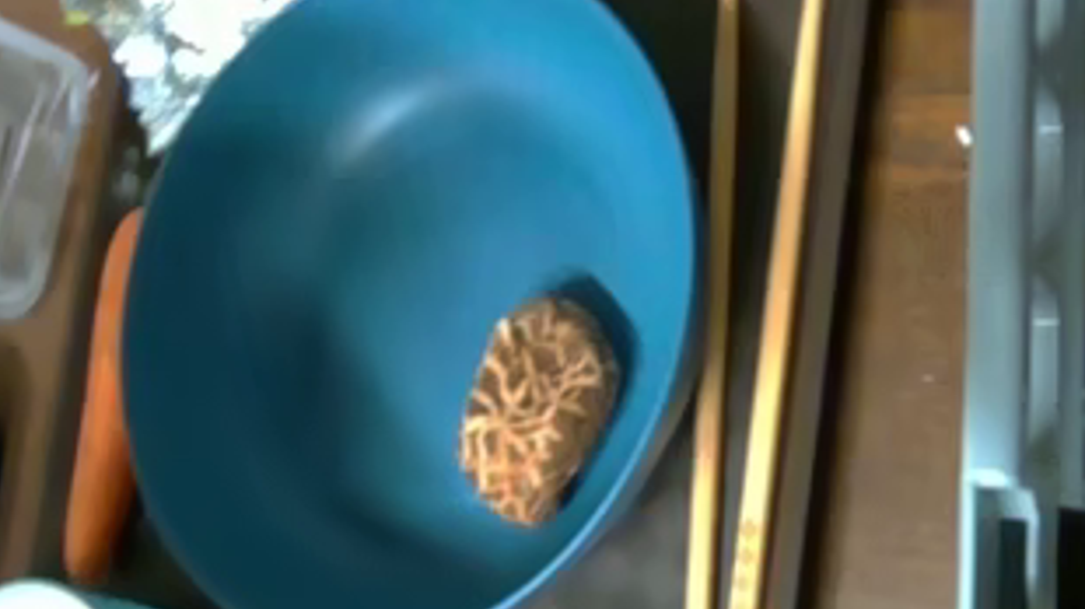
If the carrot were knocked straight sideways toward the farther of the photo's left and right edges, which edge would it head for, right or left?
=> Right
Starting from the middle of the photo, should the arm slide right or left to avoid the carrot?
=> Right
